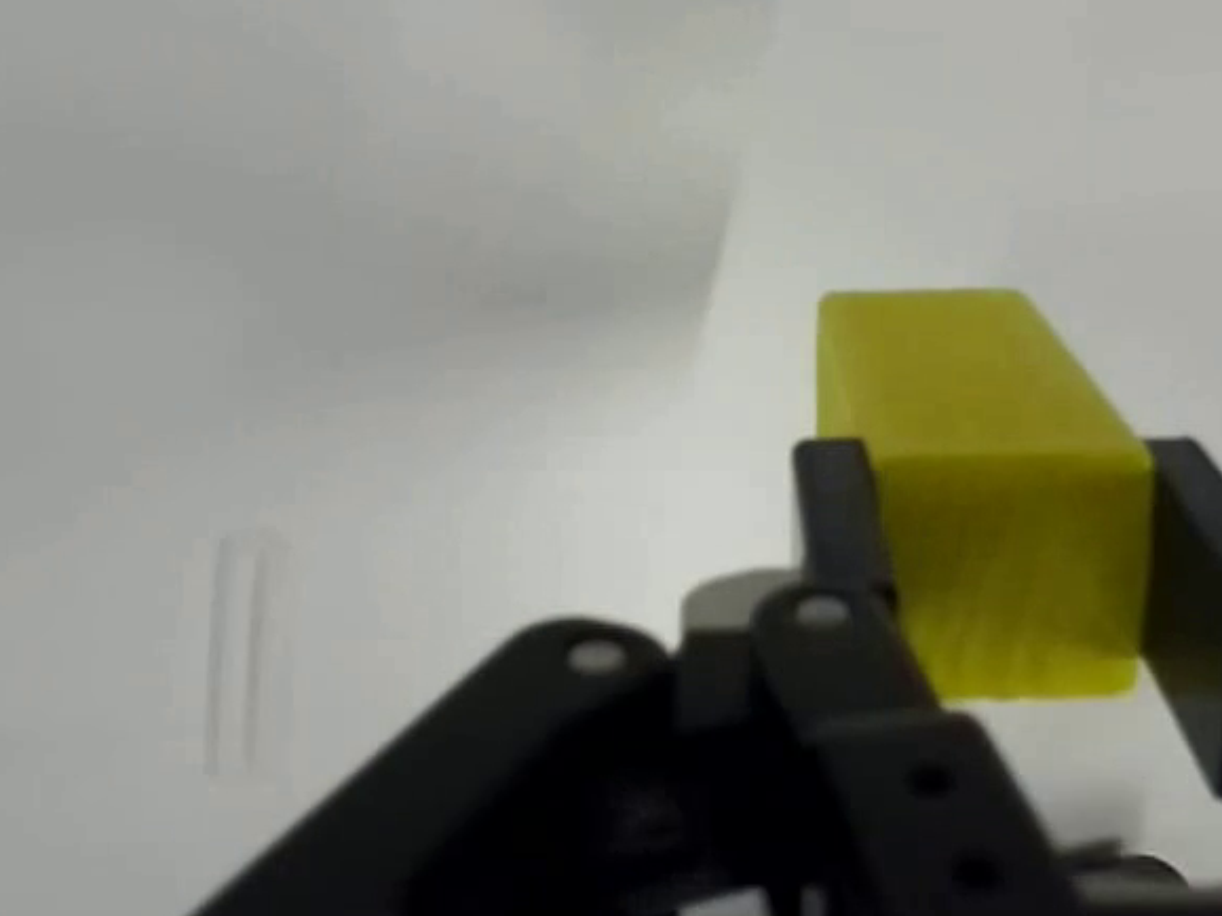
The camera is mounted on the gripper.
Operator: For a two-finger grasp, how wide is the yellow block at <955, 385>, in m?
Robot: 0.027 m
